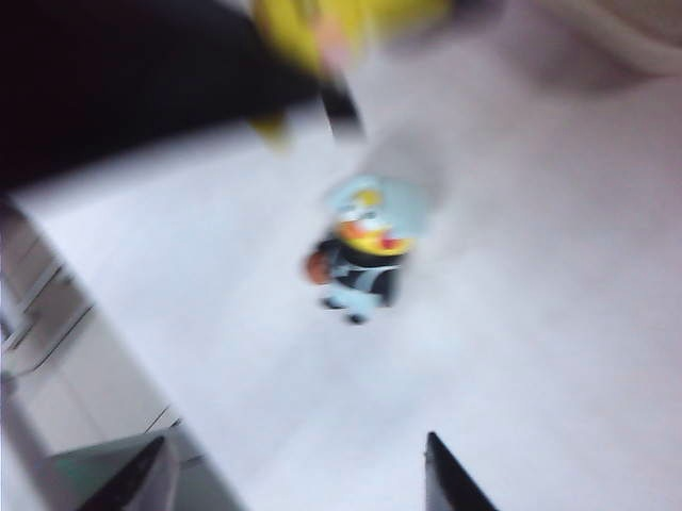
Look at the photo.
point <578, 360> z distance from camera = 19.0 centimeters.
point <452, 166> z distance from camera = 21.2 centimeters.
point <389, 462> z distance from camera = 21.0 centimeters.
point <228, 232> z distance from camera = 24.7 centimeters.
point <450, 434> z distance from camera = 20.3 centimeters.
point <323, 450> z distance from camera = 22.0 centimeters.
